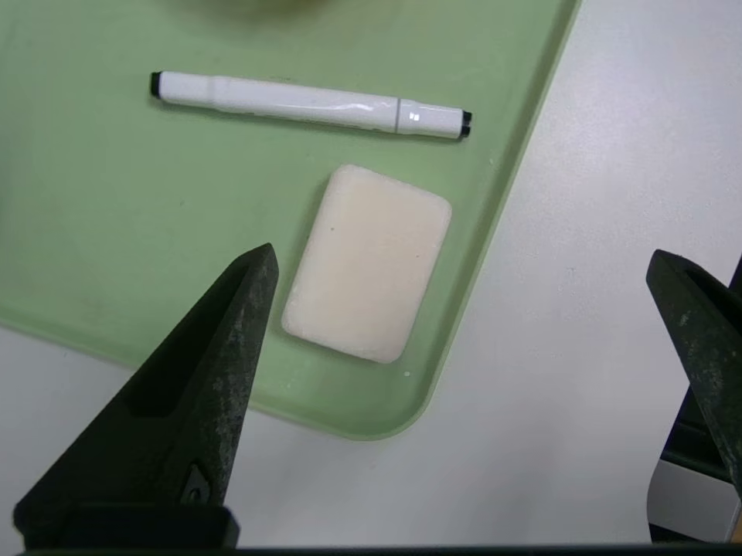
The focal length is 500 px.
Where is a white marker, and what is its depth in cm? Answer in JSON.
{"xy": [391, 114], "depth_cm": 24.1}
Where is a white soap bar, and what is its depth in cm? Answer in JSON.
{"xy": [381, 222], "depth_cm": 23.2}
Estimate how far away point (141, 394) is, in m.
0.078
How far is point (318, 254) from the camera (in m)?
0.230
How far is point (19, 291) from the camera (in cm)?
24.5
